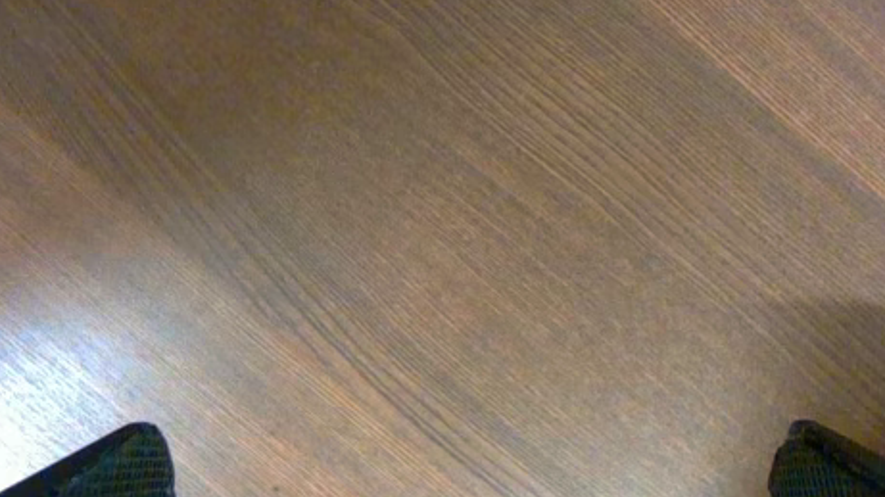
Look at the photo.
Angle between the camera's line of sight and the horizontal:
84°
